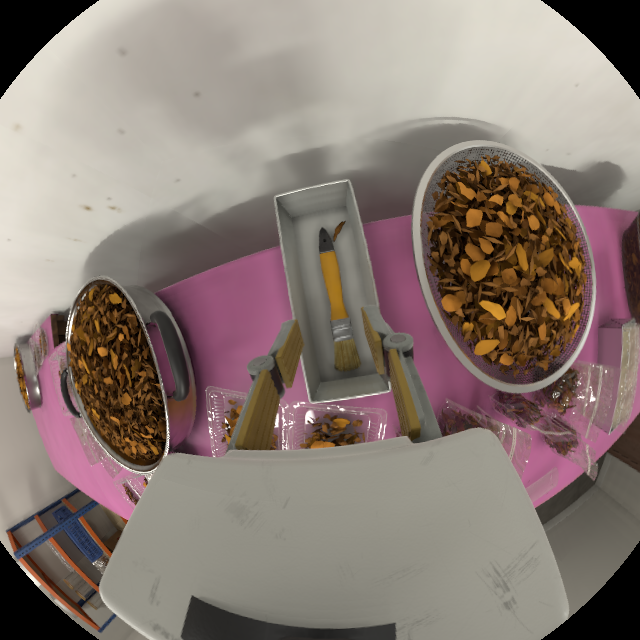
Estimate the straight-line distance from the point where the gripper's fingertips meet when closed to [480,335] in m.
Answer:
0.167

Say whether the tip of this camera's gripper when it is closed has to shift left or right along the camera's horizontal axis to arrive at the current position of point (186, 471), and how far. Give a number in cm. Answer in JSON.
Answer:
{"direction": "left", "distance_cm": 4.4}

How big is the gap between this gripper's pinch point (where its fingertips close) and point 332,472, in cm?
13.0

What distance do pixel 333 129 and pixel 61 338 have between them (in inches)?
44.79

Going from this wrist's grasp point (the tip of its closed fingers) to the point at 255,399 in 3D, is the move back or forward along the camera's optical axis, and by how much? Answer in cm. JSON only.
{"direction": "back", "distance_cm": 7.0}

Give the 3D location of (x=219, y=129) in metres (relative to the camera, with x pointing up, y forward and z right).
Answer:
(0.243, 0.209, -0.128)

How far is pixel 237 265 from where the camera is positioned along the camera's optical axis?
341 millimetres

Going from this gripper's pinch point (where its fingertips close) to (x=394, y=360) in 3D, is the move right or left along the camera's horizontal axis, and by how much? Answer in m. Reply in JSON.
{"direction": "right", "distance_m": 0.027}

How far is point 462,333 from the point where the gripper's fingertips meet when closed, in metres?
0.163

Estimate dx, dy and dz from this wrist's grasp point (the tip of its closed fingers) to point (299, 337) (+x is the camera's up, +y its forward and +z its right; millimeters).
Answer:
(-2, 14, -25)

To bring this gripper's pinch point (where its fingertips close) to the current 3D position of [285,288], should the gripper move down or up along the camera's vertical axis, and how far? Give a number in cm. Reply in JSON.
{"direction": "up", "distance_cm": 5.8}

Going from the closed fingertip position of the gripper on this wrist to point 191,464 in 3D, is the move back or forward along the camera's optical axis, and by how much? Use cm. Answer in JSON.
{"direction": "back", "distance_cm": 12.3}

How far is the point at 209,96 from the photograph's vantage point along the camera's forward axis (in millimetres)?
151

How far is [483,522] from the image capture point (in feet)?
0.074

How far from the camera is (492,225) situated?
0.185 m

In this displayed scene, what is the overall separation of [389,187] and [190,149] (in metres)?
0.429

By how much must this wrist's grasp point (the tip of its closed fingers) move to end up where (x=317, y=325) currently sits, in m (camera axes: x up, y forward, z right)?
(0.005, 0.154, -0.012)

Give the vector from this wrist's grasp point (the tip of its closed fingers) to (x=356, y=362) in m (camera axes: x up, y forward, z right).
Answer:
(-0.045, 0.137, 0.041)

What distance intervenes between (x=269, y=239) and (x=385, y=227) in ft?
1.431

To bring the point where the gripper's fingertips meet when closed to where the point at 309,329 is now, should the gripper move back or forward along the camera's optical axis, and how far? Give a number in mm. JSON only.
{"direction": "forward", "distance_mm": 147}
